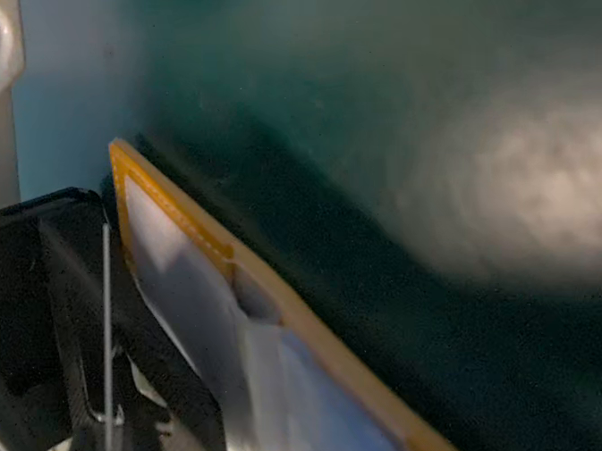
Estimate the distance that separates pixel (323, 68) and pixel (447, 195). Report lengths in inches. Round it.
1 in
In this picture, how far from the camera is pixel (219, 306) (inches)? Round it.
5 in
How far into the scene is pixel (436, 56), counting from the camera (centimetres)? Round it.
7 cm
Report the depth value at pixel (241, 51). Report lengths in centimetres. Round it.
10 cm
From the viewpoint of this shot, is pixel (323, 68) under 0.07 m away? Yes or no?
No
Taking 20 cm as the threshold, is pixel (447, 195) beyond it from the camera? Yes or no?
No
